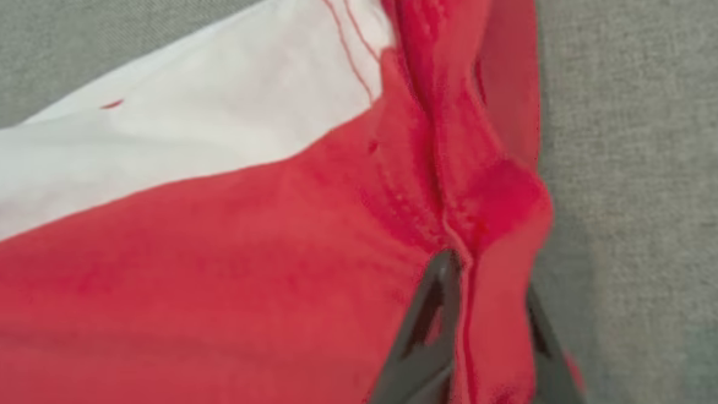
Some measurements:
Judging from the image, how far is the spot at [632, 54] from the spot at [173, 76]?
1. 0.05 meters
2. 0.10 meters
2
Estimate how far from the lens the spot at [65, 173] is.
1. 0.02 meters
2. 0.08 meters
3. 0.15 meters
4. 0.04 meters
3
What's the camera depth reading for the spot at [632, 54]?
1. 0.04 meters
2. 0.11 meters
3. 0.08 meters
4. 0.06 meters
2
